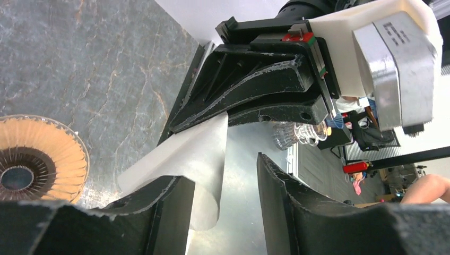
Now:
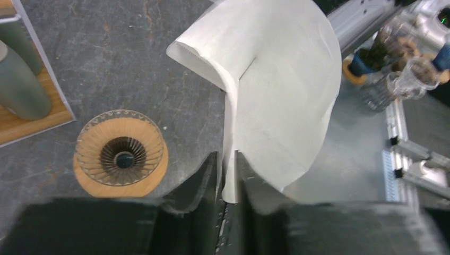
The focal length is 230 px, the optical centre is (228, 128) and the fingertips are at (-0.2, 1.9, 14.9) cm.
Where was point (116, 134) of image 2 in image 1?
[15, 141]
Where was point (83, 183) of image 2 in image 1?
out of view
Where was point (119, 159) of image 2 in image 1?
[9, 174]
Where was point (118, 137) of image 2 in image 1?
[16, 147]
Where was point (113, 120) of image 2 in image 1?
[14, 122]
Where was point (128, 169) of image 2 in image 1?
[20, 192]
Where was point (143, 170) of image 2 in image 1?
[49, 191]
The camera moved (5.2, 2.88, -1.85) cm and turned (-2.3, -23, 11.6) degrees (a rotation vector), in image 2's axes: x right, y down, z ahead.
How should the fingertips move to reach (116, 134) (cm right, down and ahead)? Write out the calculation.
Match in image 1: (15, 141)
Lens distortion: small
Corrected for the turn = (15, 141) rotated by (2.3, 23, -11.6) degrees = (149, 155)
Disparity in x = 149 − 116 = 33 px
Pixels from centre = 149 − 228 = -79 px
Depth = (focal length × move right − pixels from centre × move ahead) ÷ disparity = (230 × 5.2 − (-79) × (-1.85)) ÷ 33 = (1196 − 146.15) ÷ 33 = 1049.85 ÷ 33 = 31.8 cm
Right of the camera = (x − centre x) × depth ÷ focal length = (116 − 228) × 31.8 ÷ 230 = -15.5 cm
Down from the camera = (y − centre y) × depth ÷ focal length = (134 − 128) × 31.8 ÷ 230 = 0.8 cm
From the fingertips = (right, down, depth) − fingertips = (-15.5, 0.8, 31.8) − (-0.2, 1.9, 14.9) = (-15.3, -1.1, 16.9) cm
Would closing now pinch that exact spot? no
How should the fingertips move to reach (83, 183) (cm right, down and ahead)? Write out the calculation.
Match in image 1: out of view, so can't triangulate
Depth ≈ 28.7 cm
Right of the camera ≈ -18.3 cm
Down from the camera ≈ 7.0 cm
From the fingertips = (right, down, depth) − fingertips = (-18.3, 7.0, 28.7) − (-0.2, 1.9, 14.9) = (-18.1, 5.1, 13.8) cm
Would closing now pinch that exact spot? no
